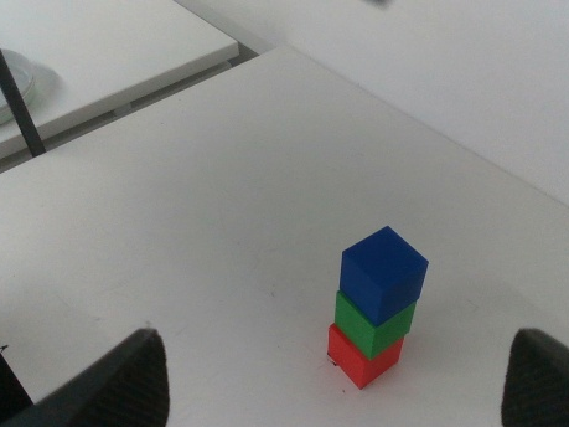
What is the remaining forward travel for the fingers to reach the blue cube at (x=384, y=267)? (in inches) 11.6 inches
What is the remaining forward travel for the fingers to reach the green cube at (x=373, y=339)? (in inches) 12.0 inches
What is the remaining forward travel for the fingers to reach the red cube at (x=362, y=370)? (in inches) 13.0 inches
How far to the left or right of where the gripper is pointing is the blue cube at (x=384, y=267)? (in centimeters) 5.3 centimeters right
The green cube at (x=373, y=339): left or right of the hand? Right
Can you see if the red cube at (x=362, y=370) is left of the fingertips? No
